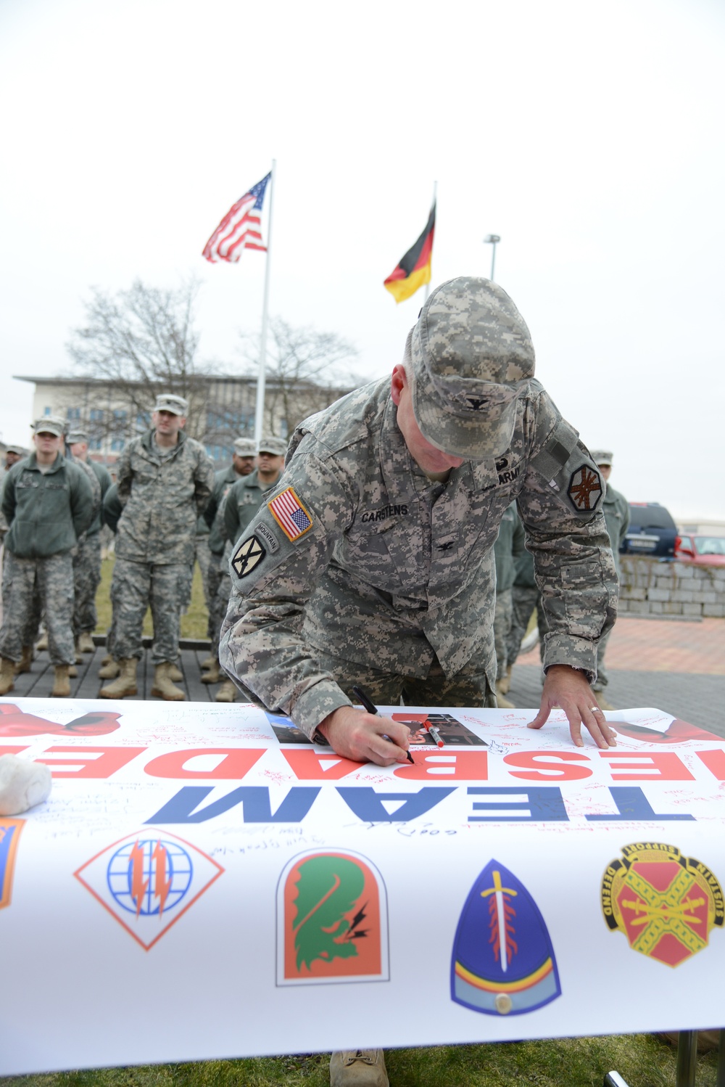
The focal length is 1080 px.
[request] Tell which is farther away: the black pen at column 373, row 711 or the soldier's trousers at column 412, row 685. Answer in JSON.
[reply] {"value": "soldier's trousers"}
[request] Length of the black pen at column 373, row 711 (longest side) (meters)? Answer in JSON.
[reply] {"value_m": 0.14}
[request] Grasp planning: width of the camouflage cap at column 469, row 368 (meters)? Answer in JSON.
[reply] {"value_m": 0.16}
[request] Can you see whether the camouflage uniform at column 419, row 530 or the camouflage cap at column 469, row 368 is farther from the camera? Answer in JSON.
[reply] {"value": "camouflage uniform"}
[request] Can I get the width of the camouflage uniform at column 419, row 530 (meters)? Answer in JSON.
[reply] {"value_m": 0.59}
